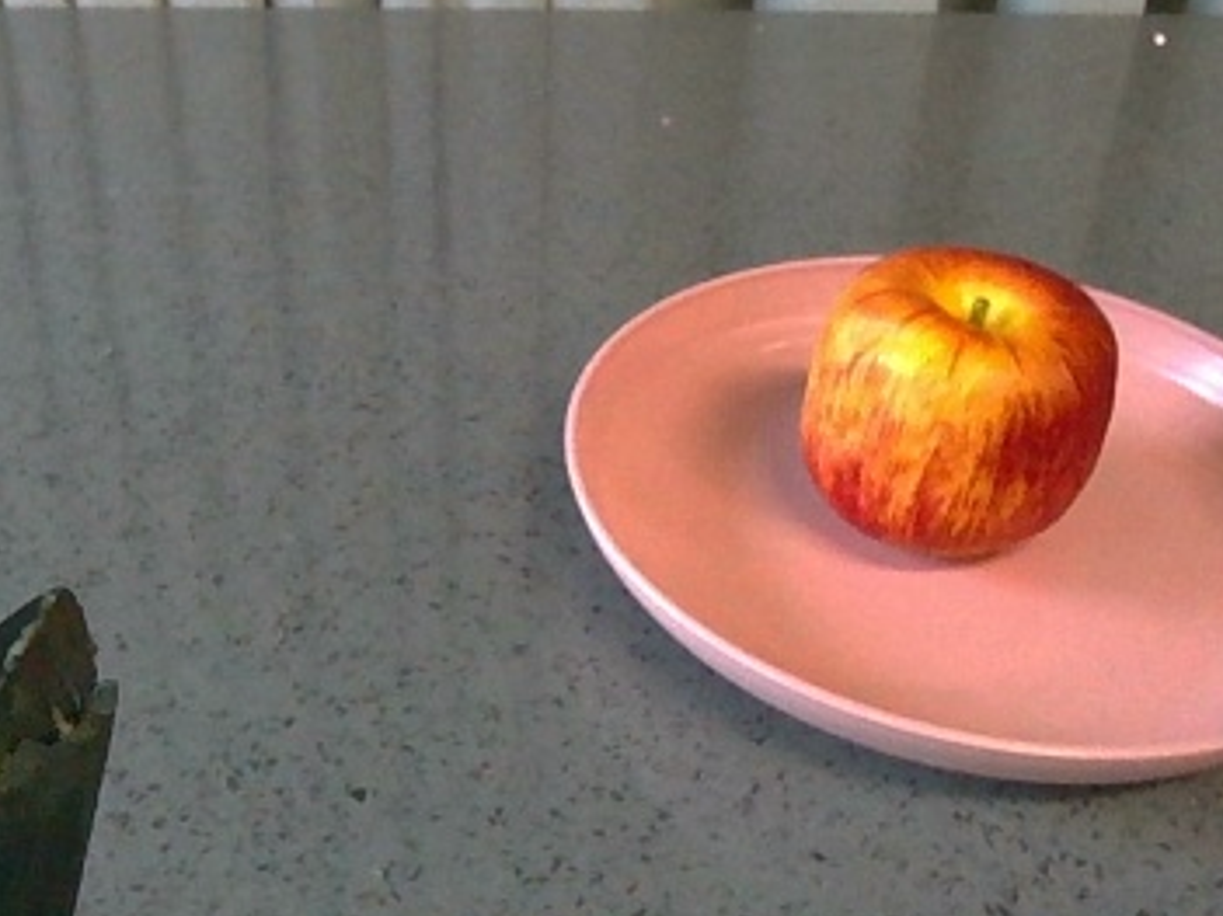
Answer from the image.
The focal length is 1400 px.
Prompt: Looking at the picture, what's the actual width of the apple near x=959, y=398?
A: 65 mm
B: 137 mm
C: 285 mm
D: 594 mm
Response: A

Prompt: Estimate how far from the lens the plate near x=1092, y=653 is.
A: 307 mm
B: 209 mm
Response: A

Prompt: What is the depth value of the apple near x=959, y=398?
A: 298 mm
B: 193 mm
Response: A

